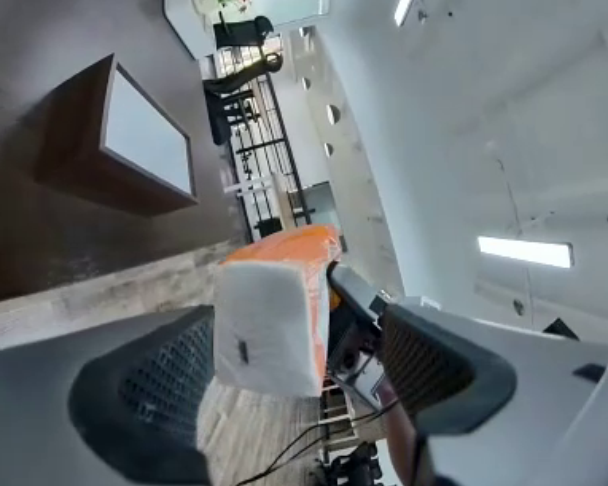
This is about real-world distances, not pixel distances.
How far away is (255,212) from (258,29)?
250.5 cm

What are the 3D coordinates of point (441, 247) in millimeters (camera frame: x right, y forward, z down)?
(2330, 3812, 149)

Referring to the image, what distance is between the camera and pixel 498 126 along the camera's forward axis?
7.324ft

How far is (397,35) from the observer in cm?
297.6

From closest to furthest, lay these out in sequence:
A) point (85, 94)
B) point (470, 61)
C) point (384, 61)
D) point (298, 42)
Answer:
point (85, 94), point (470, 61), point (384, 61), point (298, 42)

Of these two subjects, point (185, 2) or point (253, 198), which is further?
point (253, 198)

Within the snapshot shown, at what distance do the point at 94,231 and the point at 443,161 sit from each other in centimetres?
420.0

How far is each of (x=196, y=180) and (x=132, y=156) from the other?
1.231 feet

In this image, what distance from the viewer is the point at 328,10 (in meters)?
2.745

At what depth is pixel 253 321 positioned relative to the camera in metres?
0.125

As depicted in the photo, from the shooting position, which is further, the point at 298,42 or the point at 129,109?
the point at 298,42

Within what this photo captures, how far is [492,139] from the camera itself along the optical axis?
240.5 centimetres

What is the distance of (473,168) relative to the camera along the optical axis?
2887 millimetres

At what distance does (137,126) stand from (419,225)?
400.6 centimetres

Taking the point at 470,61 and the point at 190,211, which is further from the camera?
the point at 470,61

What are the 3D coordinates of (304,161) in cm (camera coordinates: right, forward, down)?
(1.6, 430.2, -151.4)

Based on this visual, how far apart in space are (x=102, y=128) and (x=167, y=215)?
273mm

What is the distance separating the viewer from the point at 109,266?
260mm

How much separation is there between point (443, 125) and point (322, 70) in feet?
8.175

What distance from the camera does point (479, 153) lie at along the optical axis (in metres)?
2.686

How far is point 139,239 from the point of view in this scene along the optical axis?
32.7cm

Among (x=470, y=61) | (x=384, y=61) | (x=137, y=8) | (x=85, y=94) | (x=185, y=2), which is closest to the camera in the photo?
(x=85, y=94)

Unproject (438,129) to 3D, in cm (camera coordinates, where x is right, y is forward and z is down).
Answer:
(216.3, 322.6, -171.4)
